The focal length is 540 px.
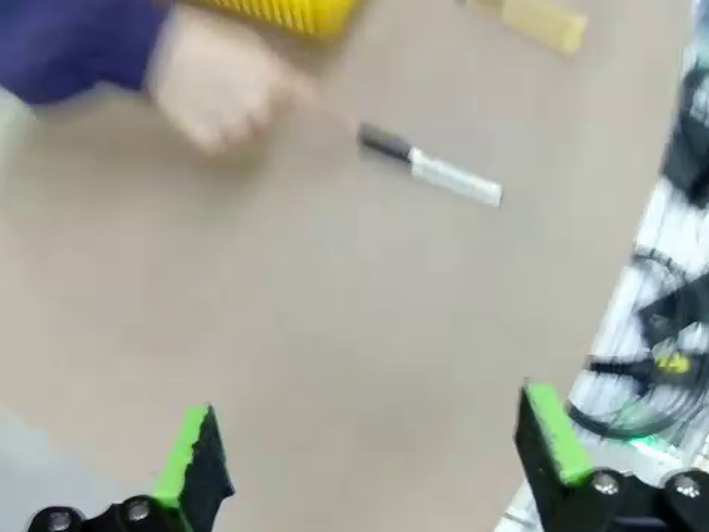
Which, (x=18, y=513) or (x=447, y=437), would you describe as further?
(x=18, y=513)

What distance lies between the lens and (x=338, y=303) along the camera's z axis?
1.492 ft

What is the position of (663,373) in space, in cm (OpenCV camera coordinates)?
(37.7, 13.4, 57.7)

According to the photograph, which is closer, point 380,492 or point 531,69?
point 380,492

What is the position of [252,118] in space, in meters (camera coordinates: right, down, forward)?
(-0.076, -0.110, 0.387)

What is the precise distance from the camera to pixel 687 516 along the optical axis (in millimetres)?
79

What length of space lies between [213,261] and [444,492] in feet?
0.938

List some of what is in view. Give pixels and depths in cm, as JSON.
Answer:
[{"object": "brown worktop", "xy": [230, 298], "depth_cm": 45.1}]

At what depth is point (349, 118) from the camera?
0.472 meters

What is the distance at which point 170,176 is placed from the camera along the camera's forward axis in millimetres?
460

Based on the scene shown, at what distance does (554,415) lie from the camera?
0.121 meters

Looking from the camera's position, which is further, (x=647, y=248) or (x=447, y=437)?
(x=647, y=248)

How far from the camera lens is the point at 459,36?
486mm

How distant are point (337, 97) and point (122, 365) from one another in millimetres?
309

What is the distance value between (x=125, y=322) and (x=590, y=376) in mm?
511

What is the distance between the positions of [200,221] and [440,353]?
0.777 feet

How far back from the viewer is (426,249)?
46.2 centimetres

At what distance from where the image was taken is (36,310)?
1.453 ft
